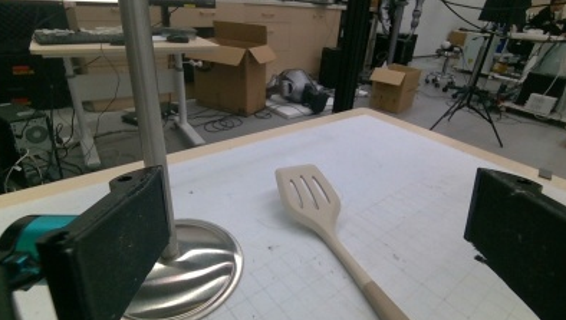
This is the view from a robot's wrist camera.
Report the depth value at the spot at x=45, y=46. 1.30 metres
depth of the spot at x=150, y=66 0.23 metres
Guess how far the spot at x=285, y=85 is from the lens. 2.74 metres
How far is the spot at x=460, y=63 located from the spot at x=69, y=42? 4.78 metres
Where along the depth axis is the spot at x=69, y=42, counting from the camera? 1.39 metres
